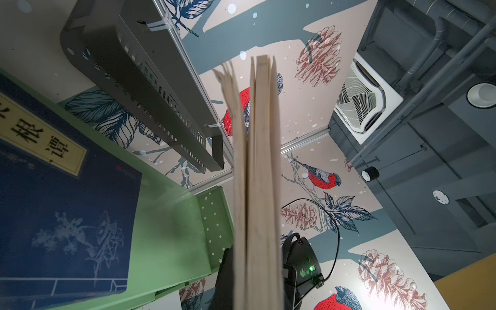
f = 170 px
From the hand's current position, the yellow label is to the left.
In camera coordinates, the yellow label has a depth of 14.4 centimetres.
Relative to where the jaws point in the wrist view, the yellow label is 2.6 centimetres up.
